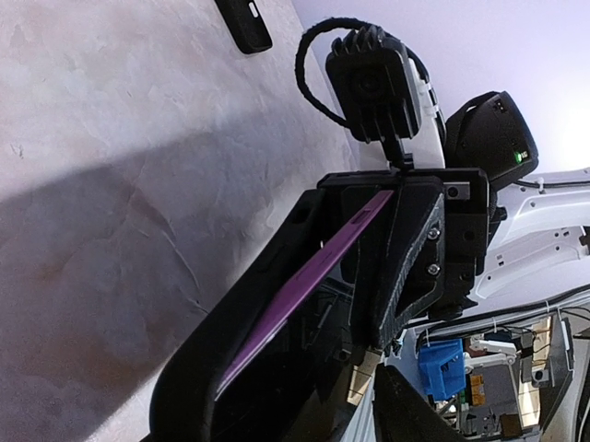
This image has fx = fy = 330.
quick check: the black phone case @ x=249, y=29 left or right of the tool tip
Options: left | right
Answer: left
What left-right and up-down translation of the end effector aligns it with the purple phone @ x=296, y=290, leaving depth alone?
Options: left 0.0 inches, then up 1.5 inches | left 0.0 inches, then down 1.5 inches
Answer: left 0.0 inches, then up 1.5 inches
Would a 6 inches advance of the TCP along its approach vector fall short of the black phone case @ x=249, y=29?
Options: Yes | No
Answer: Yes
In the tool frame, what's the up-or-down component of the offset to the black phone case @ x=249, y=29 from the tool axis?
Options: up 5.3 inches | down 5.3 inches
Answer: up 5.3 inches
